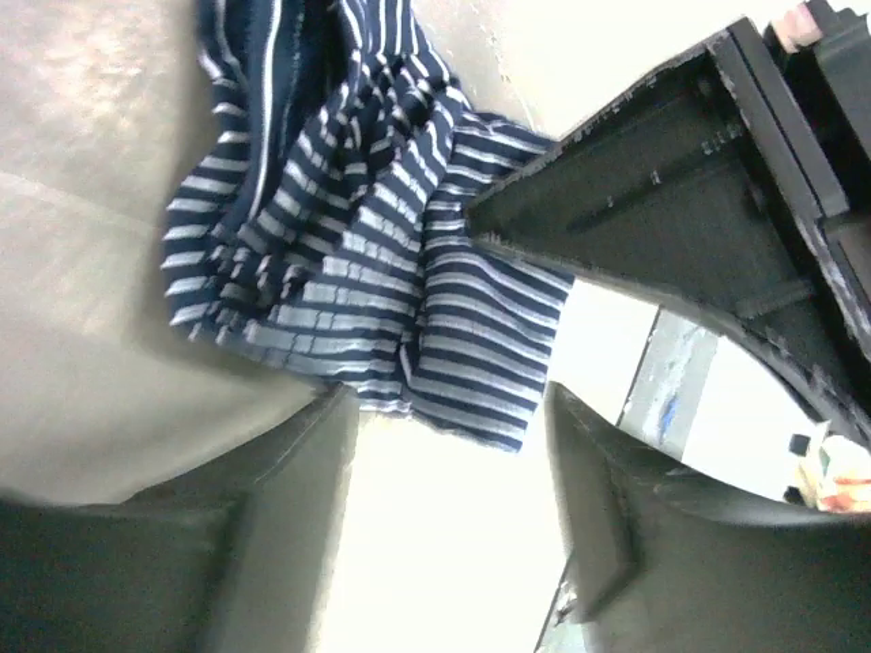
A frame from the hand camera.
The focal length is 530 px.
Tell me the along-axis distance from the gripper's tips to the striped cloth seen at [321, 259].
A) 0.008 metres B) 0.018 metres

B

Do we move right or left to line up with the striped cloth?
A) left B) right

A

